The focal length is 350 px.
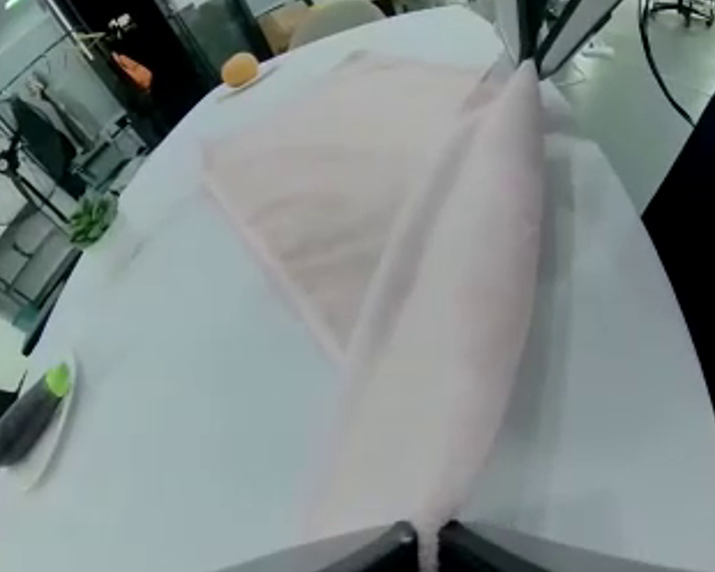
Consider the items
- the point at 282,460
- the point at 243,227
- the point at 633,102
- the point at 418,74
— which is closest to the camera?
the point at 282,460

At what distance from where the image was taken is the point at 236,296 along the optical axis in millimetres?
266

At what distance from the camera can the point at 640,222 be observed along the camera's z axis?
0.174 m

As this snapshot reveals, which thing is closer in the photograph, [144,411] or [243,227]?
[144,411]

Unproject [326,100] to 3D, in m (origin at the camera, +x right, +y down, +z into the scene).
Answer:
(-0.046, -0.249, 0.461)

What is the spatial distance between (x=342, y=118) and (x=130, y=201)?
0.386m

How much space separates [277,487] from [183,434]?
87mm

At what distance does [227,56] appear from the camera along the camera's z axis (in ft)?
11.292

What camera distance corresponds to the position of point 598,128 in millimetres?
1490

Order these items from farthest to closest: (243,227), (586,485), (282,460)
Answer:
1. (243,227)
2. (282,460)
3. (586,485)

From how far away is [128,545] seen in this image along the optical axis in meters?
0.171

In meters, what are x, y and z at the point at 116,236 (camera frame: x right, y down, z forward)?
(-0.275, -0.065, 0.376)

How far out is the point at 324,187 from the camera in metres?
0.313

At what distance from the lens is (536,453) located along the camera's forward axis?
0.122m

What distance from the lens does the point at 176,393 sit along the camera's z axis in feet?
0.756

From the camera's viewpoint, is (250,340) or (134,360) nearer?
(250,340)

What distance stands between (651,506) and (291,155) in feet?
1.358

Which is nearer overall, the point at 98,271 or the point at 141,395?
the point at 141,395

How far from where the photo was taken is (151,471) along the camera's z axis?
19.8 cm

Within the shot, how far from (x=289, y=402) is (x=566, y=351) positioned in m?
0.150

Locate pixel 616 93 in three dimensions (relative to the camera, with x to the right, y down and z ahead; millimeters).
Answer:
(1441, -1219, 1638)

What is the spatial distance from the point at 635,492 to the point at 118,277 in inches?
19.62
